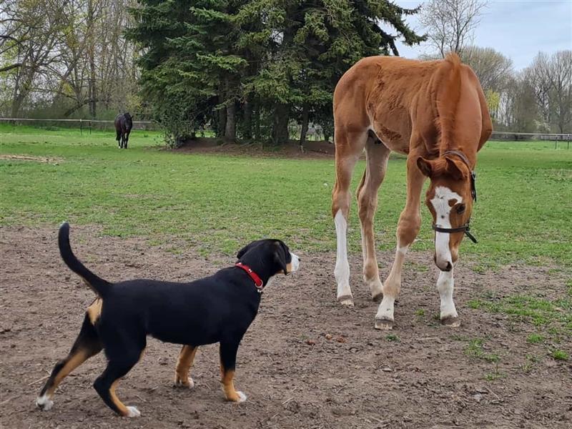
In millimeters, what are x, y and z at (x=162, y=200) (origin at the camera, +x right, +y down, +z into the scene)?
(-2670, -302, 11703)

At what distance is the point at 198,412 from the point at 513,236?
23.5 ft

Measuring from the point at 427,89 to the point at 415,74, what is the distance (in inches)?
17.9

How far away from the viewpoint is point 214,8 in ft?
87.8

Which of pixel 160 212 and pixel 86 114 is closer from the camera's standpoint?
pixel 160 212

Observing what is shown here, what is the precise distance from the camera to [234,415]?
3.23m

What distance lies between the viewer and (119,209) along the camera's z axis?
1044 cm

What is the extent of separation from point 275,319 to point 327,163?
63.1 ft

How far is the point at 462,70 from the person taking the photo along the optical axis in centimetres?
485

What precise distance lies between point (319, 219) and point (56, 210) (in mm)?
4881

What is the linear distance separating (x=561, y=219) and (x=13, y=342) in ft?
31.9

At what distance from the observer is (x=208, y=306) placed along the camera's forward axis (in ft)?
10.6

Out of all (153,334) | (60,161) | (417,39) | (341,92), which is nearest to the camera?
(153,334)

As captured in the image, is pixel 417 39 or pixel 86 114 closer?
pixel 417 39

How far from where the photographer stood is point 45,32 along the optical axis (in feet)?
125

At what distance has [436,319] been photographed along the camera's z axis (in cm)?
504

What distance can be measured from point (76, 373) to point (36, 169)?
14492mm

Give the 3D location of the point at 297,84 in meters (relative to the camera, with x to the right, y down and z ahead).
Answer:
(0.57, -6.26, 25.95)

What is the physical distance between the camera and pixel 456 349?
4344mm

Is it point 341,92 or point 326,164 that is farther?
point 326,164

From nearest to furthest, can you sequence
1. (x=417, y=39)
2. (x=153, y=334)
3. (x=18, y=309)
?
(x=153, y=334) < (x=18, y=309) < (x=417, y=39)

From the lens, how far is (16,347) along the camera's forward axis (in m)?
4.12

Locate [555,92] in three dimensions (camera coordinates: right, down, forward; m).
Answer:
(32.98, -14.89, 66.06)
